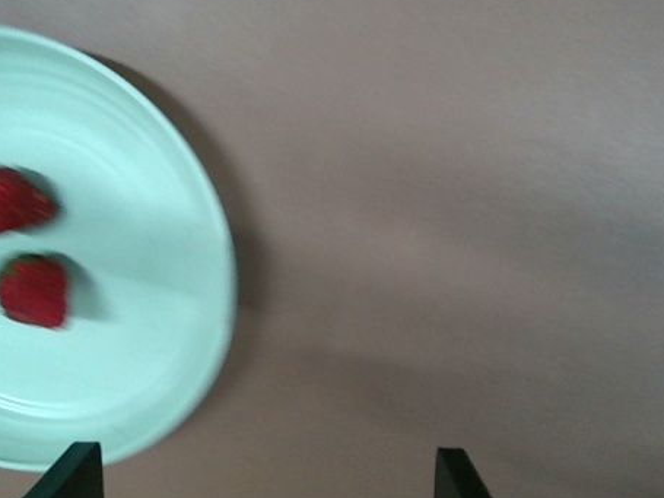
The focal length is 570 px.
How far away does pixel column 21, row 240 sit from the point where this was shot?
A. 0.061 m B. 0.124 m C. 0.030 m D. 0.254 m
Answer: D
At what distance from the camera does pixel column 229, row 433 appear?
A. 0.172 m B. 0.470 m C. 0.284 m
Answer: C
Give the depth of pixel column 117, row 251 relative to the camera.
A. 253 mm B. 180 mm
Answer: A
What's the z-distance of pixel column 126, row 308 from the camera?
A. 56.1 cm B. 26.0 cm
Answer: B
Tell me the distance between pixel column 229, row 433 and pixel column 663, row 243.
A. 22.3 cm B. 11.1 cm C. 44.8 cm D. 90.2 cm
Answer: A
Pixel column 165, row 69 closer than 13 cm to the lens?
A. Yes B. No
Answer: B
